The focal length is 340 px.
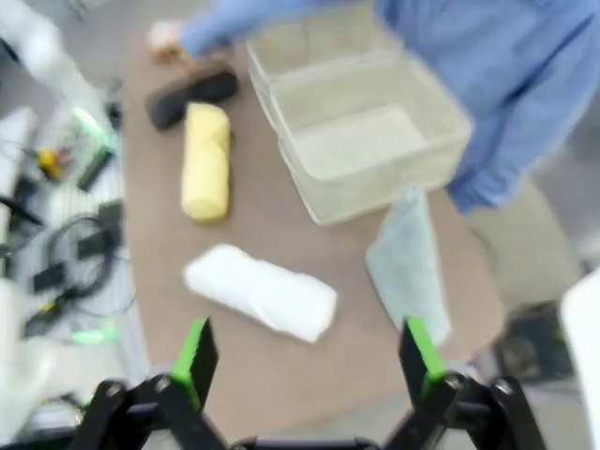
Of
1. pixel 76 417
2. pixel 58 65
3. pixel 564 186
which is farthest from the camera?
pixel 564 186

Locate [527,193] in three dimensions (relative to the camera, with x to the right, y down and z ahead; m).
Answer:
(1.236, -0.216, 1.559)

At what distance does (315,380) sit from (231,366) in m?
0.135

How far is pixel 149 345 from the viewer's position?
0.522 m

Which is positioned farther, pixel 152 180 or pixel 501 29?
pixel 152 180

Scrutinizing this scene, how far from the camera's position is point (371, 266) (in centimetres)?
50.5

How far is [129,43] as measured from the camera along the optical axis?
2.890 feet

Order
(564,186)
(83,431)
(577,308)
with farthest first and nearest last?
(564,186) > (577,308) > (83,431)

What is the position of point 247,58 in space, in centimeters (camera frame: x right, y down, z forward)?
(-13.6, -44.2, 77.6)

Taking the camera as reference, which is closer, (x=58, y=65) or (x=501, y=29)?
(x=501, y=29)

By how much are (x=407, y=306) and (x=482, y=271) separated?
0.603ft

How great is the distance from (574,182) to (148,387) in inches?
90.18

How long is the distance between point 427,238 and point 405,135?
326 millimetres

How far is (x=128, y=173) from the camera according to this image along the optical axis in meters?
0.660

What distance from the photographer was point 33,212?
81.1 cm

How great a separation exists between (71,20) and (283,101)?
12.984 ft

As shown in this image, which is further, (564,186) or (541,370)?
(564,186)

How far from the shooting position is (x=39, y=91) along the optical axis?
2.232 metres

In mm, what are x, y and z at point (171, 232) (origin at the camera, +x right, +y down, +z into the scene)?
(-240, 0, 598)

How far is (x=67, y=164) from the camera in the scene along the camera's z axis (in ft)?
2.856

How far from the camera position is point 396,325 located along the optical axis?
1.659 ft

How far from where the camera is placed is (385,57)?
1.834 ft

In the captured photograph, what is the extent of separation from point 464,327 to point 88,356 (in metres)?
0.679
